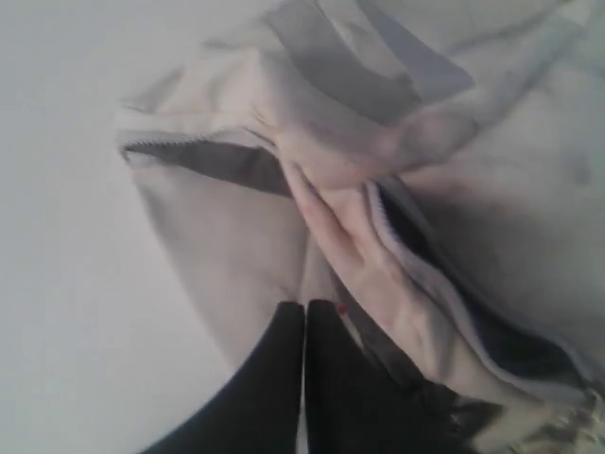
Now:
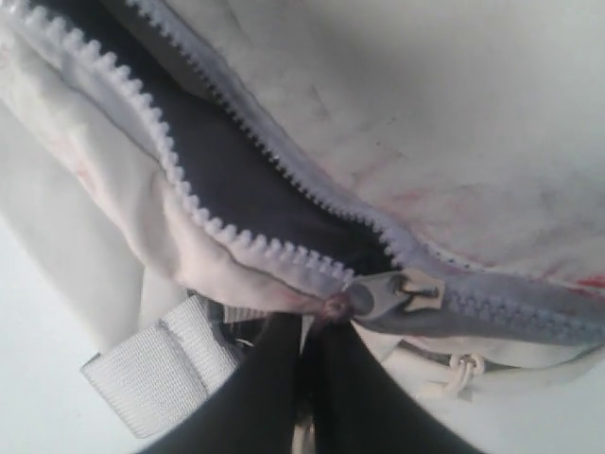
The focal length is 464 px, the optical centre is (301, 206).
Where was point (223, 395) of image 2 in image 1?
on the gripper
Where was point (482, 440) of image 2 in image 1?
out of view
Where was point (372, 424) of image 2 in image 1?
on the gripper
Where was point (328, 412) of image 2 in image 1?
on the gripper
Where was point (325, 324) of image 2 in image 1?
on the gripper
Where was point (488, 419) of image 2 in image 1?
out of view
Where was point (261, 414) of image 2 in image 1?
on the gripper
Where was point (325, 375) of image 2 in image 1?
on the gripper
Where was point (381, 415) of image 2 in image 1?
on the gripper
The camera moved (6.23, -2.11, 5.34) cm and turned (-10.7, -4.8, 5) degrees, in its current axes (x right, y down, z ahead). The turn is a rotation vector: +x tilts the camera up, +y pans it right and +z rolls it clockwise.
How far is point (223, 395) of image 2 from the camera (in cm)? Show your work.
Same point in image 1: it moves with the camera, so can't triangulate
Depth ≈ 7.4 cm
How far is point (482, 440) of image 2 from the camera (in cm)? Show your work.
Same point in image 1: out of view, so can't triangulate
Depth ≈ 26.3 cm
